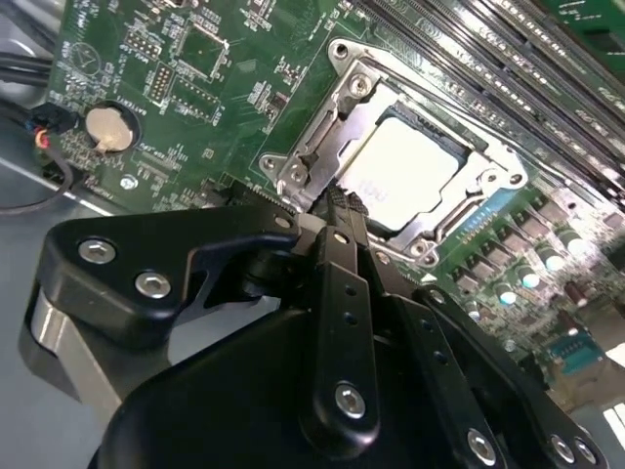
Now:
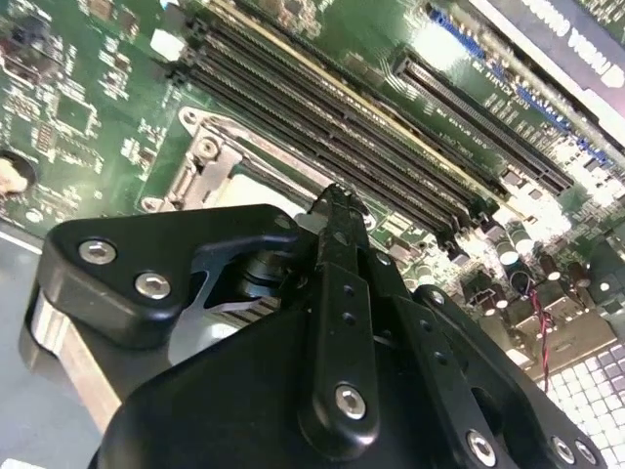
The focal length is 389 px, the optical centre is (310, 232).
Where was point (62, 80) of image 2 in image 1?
[196, 9]
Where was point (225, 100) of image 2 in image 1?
[388, 25]
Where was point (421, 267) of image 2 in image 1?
[566, 232]
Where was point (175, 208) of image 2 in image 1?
[303, 164]
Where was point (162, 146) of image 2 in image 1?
[298, 89]
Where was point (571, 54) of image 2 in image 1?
out of view
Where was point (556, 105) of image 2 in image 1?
out of view
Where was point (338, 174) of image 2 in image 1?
[499, 116]
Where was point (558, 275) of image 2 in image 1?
out of view
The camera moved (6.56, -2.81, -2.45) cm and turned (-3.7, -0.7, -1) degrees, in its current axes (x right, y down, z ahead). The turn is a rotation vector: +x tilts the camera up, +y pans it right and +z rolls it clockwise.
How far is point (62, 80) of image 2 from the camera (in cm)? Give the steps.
Same point in image 1: (196, 9)
Lens distortion: small
Without the rotation = (196, 9) rotated by (3.7, 0.7, 1) degrees = (201, -27)
Disparity in x = 201 - 62 = 139 px
Pixels from centre = 201 - 310 = -109 px
Depth = (focal length * move right - pixels from centre * move ahead) / disparity = (389 * 6.56 - (-109) * (-2.45)) / 139 = (2551.84 - 267.05) / 139 = 2284.79 / 139 = 16.4 cm
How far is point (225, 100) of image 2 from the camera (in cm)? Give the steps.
Same point in image 1: (388, 25)
Lens distortion: small
Without the rotation = (388, 25) rotated by (3.7, 0.7, 1) degrees = (400, -8)
Disparity in x = 400 - 225 = 175 px
Pixels from centre = 400 - 310 = 90 px
Depth = (focal length * move right - pixels from centre * move ahead) / disparity = (389 * 6.56 - 90 * (-2.45)) / 175 = (2551.84 - (-220.5)) / 175 = 2772.34 / 175 = 15.8 cm
